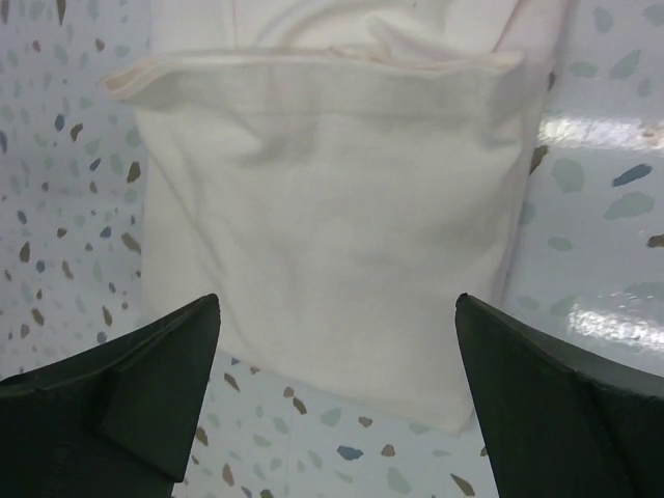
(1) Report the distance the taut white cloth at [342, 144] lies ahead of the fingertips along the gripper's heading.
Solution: 11.9 centimetres
